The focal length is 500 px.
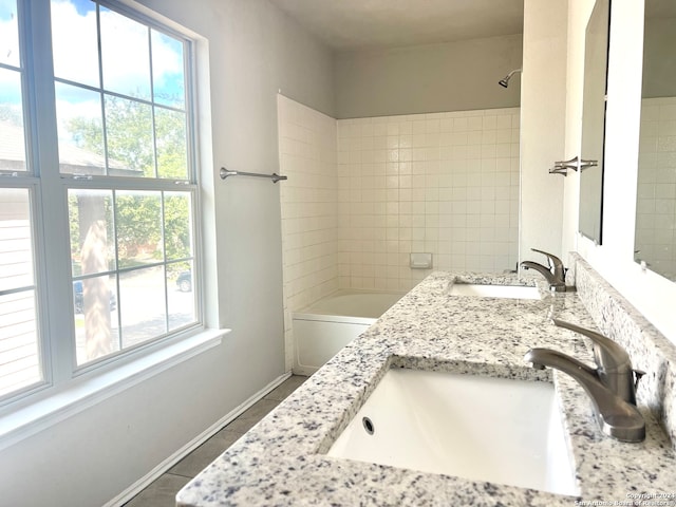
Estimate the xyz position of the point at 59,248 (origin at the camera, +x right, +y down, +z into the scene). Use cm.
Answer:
(-105, -2, 188)

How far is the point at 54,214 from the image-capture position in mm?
1859

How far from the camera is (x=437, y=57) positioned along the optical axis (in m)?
4.14

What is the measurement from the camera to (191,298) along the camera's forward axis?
2691 mm

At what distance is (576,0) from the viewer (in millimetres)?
2330

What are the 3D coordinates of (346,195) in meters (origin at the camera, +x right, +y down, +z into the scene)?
(0.08, -0.53, 4.56)

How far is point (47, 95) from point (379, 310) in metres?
3.10

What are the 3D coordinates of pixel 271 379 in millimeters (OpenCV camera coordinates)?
(-455, 870, 3428)

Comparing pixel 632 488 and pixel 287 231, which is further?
pixel 287 231

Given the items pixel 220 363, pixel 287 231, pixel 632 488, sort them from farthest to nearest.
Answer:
pixel 287 231 → pixel 220 363 → pixel 632 488

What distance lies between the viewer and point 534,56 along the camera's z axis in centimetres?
275

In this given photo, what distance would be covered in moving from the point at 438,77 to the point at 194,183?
8.05 ft

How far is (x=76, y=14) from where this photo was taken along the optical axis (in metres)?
1.98

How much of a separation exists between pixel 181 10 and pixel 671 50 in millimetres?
2287

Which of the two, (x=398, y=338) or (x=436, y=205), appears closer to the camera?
(x=398, y=338)

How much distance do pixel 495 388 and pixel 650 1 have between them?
2.64 ft

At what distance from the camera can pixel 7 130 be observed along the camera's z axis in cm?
172

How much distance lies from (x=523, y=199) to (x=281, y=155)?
5.31 ft

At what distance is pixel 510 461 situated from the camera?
105 cm

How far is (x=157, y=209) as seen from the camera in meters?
2.42

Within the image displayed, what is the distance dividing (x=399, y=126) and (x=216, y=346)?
257 cm

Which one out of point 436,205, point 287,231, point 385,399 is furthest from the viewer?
point 436,205

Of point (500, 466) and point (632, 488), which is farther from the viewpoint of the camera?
point (500, 466)
